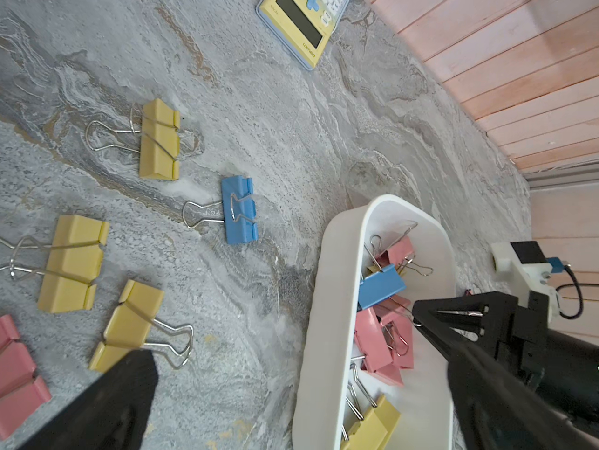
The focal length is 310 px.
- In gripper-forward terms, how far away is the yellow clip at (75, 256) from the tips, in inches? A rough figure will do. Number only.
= 3
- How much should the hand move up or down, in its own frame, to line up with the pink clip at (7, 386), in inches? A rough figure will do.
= 3 down
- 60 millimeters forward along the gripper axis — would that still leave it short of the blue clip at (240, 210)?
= Yep.
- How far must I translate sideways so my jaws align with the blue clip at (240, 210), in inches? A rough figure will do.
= 2 left
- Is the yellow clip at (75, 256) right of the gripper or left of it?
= left
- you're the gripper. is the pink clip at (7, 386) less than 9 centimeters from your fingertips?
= Nope.
